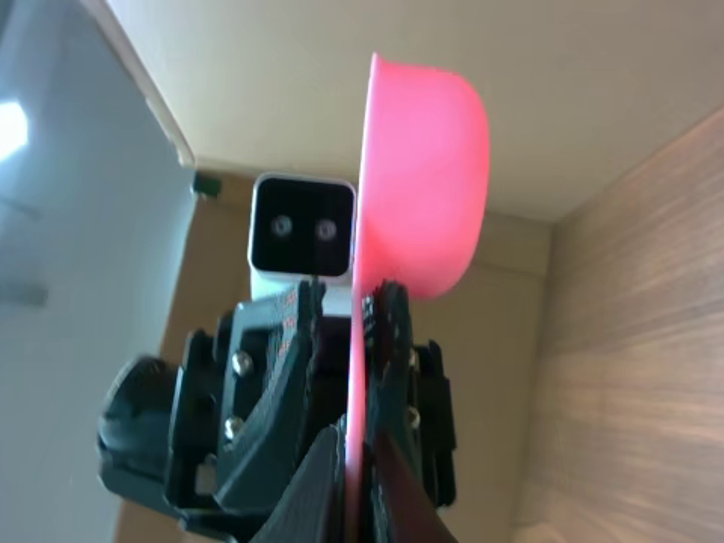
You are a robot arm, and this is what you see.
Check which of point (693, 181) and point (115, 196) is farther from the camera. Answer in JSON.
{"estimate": "point (115, 196)"}
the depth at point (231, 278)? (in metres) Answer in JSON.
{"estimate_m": 0.95}
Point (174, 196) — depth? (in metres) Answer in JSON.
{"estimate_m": 2.11}
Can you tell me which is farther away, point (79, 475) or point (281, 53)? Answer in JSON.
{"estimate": "point (79, 475)"}
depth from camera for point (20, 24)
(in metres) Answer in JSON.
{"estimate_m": 1.92}
